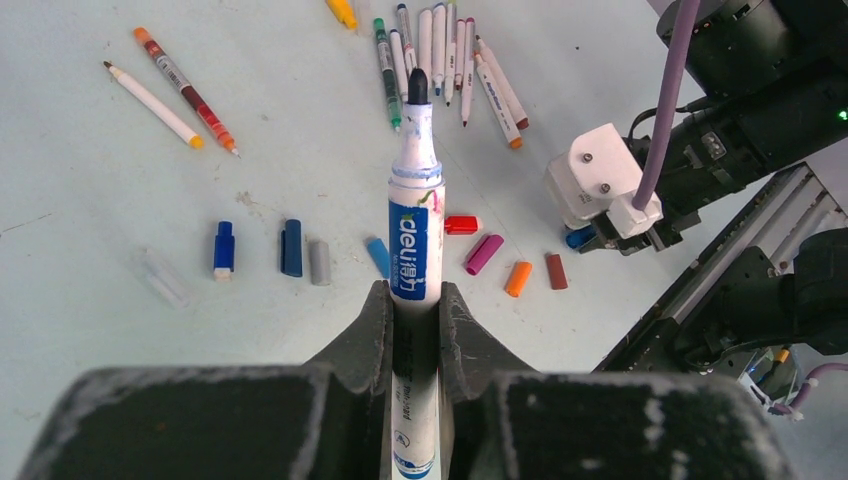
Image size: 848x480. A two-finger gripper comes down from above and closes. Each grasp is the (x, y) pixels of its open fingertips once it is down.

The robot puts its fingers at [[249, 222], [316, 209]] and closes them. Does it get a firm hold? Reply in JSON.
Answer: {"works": false, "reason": "slips"}

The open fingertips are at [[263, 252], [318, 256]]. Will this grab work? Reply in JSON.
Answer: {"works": true}

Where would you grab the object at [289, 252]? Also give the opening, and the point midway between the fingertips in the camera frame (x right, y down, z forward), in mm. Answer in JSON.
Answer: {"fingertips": [[286, 205], [293, 297]], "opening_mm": 69, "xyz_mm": [-98, 7, 306]}

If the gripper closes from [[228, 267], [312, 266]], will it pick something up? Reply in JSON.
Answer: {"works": false, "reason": "finger_hits_object"}

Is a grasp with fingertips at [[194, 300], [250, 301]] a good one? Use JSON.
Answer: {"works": false, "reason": "misses"}

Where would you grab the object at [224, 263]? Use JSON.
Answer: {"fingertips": [[197, 252], [251, 252]]}

